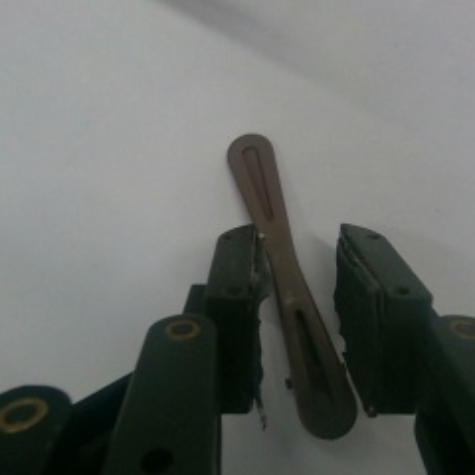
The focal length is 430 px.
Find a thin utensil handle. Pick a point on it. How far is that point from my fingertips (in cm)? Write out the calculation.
Where the fingertips would meet: at (296, 261), depth ≈ 11.2 cm
Thin utensil handle: at (325, 400), depth ≈ 10.5 cm
Forward = object depth - fingertip depth = 10.5 - 11.2 = -0.7 cm
Right of the fingertips ≈ 0.7 cm
Down from the fingertips ≈ 3.4 cm
Total distance = √(forward² + right² + down²) = √((-0.7)² + 0.7² + 3.4²) = 3.5 cm
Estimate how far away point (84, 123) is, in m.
0.133
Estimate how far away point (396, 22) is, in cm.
13.1
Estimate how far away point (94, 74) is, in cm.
13.7
